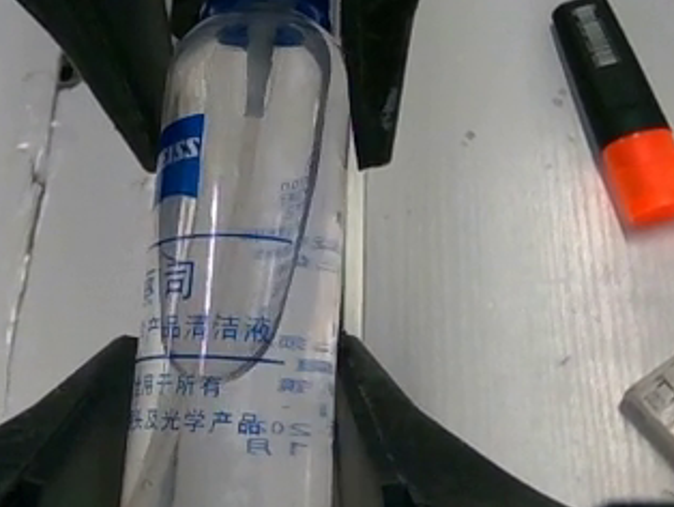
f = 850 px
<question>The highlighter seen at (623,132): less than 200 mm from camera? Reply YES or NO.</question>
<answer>NO</answer>
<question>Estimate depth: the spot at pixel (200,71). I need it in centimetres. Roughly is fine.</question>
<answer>13 cm</answer>
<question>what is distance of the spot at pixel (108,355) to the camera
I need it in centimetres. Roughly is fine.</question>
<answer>13 cm</answer>
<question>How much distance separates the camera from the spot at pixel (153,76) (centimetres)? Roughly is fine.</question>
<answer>13 cm</answer>
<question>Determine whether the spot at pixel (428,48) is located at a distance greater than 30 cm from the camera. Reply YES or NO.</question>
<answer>YES</answer>
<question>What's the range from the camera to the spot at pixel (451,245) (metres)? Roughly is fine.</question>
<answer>0.35 m</answer>
